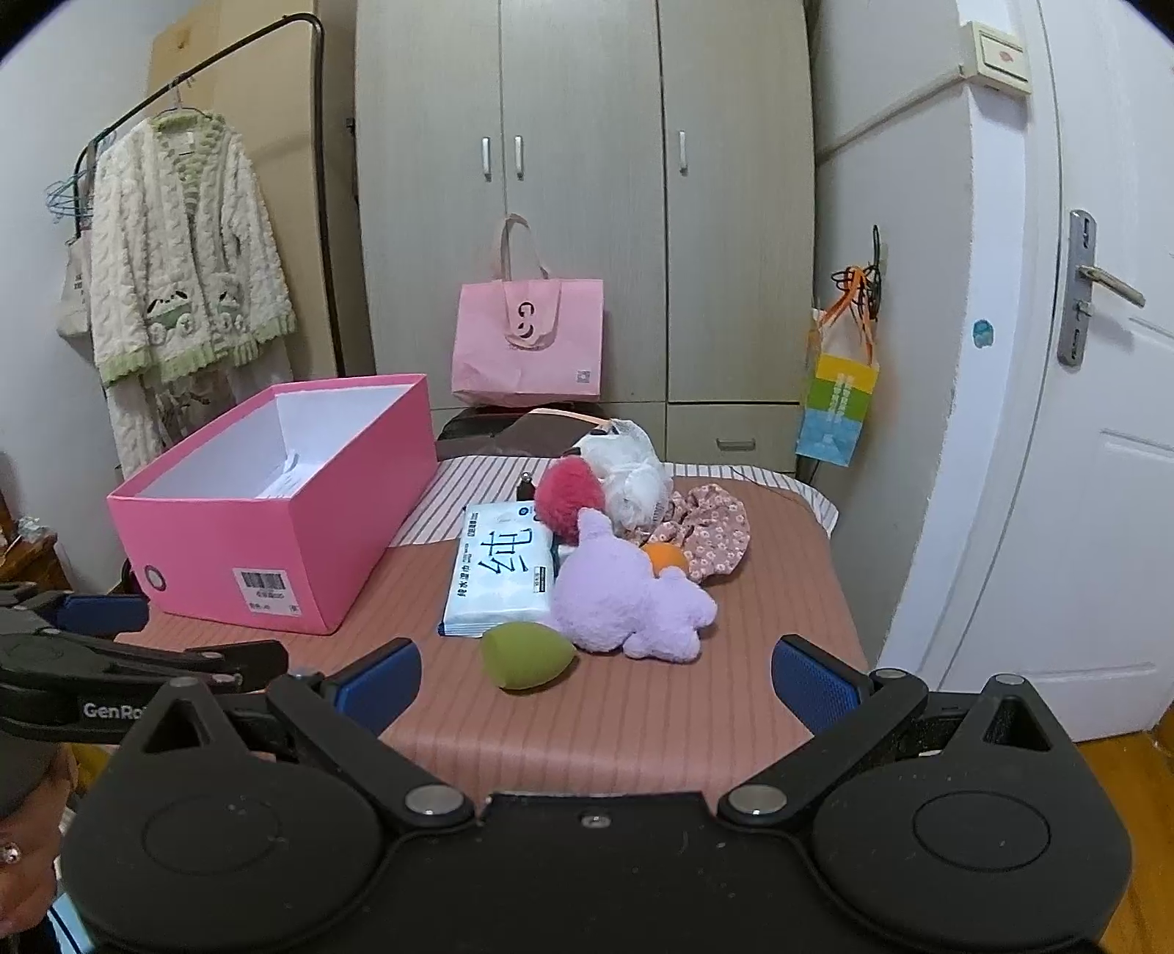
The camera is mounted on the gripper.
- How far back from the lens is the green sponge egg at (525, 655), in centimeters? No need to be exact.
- 31 cm, roughly.
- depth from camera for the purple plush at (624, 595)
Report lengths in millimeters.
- The camera is 339 mm from the purple plush at (624, 595).
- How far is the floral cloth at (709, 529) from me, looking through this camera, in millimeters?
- About 418 mm.
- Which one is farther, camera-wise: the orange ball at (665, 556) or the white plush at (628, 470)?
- The more distant is the white plush.
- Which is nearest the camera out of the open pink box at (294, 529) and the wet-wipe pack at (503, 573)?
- The open pink box is closer to the camera.
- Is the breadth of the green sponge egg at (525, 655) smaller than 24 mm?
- no
